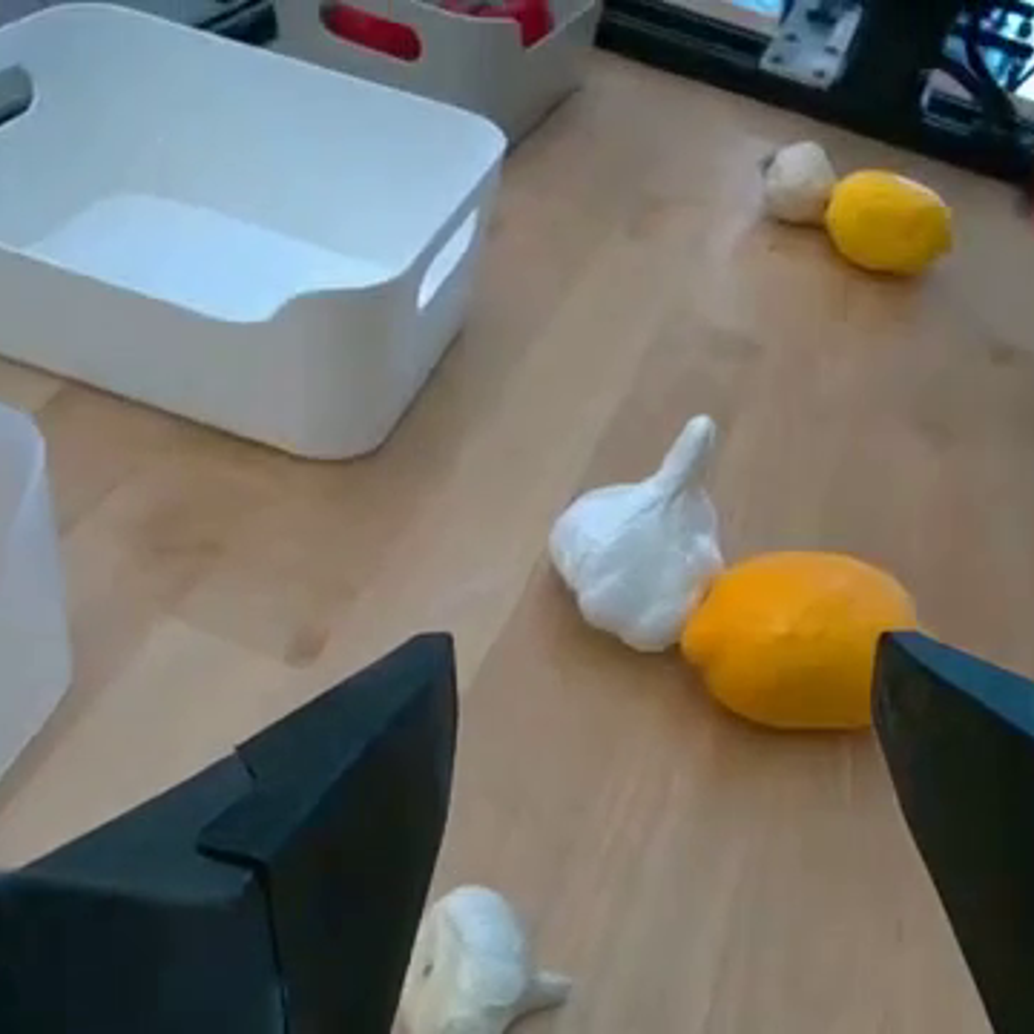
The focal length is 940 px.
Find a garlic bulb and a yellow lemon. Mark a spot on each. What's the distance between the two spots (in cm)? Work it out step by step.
Garlic bulb: at (633, 544), depth ≈ 28.8 cm
Yellow lemon: at (797, 607), depth ≈ 27.0 cm
Gap across the image ≈ 5.0 cm
Depth gap = 28.8 − 27.0 = 1.8 cm
Total distance = √(gap across the image² + depth gap²) = √(5.0² + 1.8²) = 5.3 cm
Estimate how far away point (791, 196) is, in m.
0.51
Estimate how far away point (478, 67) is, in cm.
47.1
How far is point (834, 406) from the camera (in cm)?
41.6
